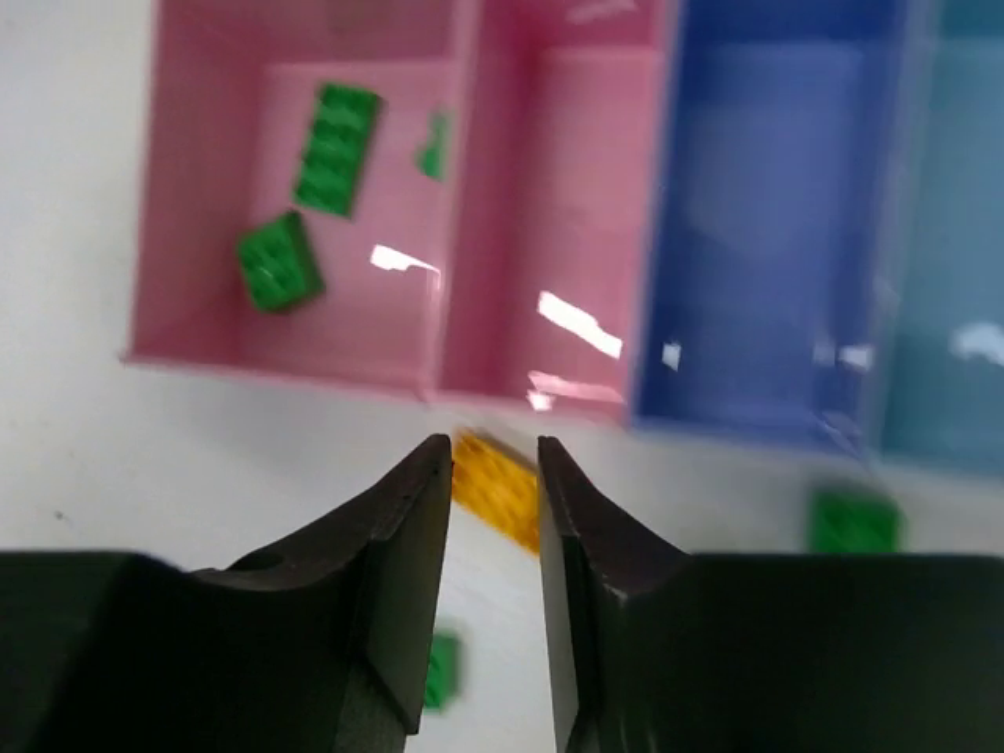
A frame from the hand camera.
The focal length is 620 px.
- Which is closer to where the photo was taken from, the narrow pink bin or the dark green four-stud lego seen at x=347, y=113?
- The narrow pink bin
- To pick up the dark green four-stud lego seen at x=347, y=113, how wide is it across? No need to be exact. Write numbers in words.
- Three centimetres
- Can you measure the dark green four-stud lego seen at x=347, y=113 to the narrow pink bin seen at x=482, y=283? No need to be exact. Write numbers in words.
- Twelve centimetres
